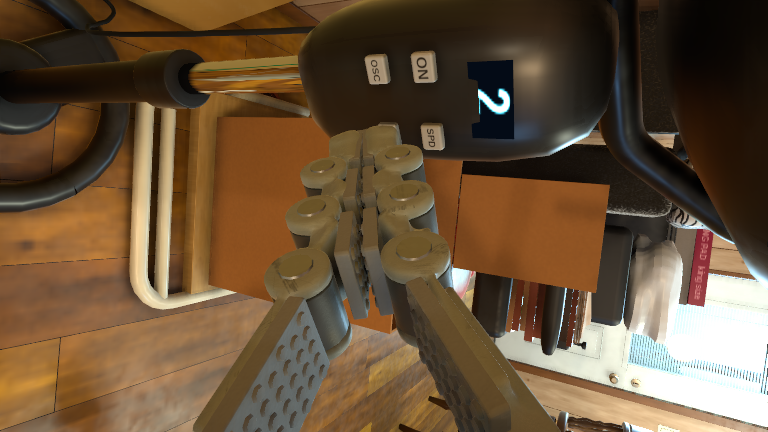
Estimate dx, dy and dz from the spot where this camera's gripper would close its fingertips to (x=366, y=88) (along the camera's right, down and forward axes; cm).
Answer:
(-0.4, -5.8, 9.4)

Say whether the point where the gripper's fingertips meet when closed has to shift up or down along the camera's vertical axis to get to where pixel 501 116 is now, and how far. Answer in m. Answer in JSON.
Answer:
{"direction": "up", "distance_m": 0.037}

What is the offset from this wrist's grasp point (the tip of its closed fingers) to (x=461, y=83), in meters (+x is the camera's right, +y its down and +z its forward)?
(0.044, -0.053, 0.068)

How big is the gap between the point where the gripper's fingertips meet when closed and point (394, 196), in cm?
4.0

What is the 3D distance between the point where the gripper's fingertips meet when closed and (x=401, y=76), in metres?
0.10

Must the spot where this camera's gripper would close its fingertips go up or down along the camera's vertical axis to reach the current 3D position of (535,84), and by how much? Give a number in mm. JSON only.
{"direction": "up", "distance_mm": 49}

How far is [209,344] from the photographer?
94.1 centimetres

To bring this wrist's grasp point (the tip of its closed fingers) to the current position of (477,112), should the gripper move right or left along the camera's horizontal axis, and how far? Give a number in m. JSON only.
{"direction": "right", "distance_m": 0.053}

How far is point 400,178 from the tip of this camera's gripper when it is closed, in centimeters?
2.6

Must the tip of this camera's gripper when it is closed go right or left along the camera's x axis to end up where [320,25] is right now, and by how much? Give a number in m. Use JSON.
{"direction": "left", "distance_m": 0.032}

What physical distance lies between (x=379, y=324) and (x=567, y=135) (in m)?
0.53

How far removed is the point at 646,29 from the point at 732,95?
800mm

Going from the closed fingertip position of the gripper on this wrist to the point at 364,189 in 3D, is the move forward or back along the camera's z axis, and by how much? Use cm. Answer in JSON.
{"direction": "back", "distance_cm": 2.9}

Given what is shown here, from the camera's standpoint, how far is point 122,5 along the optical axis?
0.70 meters

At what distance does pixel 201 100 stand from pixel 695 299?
1.77 meters

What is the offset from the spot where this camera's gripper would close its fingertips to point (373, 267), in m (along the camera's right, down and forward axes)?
(0.003, 0.025, -0.049)

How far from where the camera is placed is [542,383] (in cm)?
338.5

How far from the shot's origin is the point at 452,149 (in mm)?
245

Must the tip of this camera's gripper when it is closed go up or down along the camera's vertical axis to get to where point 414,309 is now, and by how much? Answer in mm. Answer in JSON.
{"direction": "down", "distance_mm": 32}

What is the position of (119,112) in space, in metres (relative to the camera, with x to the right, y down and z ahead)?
(-0.415, -0.162, 0.678)
